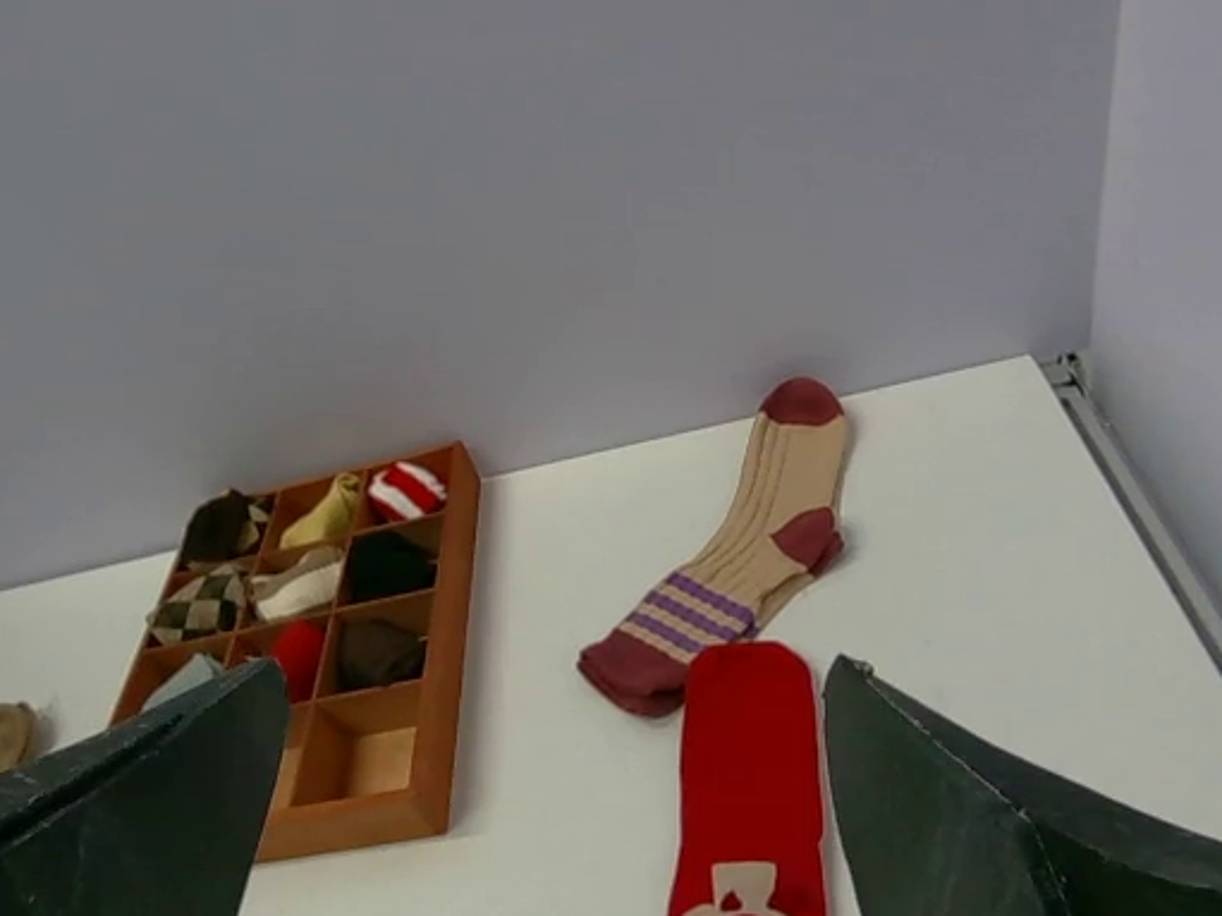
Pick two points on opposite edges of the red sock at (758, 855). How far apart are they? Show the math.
Actual span ≈ 7.7 cm
Endpoints: (680, 855), (819, 855)
Span in the image = 819 - 680 = 139 px
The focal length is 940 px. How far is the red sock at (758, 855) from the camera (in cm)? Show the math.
Depth = focal length * actual span / span in the image = 940 * 7.7 / 139 = 52.1 cm
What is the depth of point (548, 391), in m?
0.77
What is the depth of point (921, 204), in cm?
65.6
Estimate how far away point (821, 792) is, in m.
0.54
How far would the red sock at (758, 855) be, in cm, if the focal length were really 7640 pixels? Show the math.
Depth = focal length * actual span / span in the image = 7640 * 7.7 / 139 = 423.2 cm
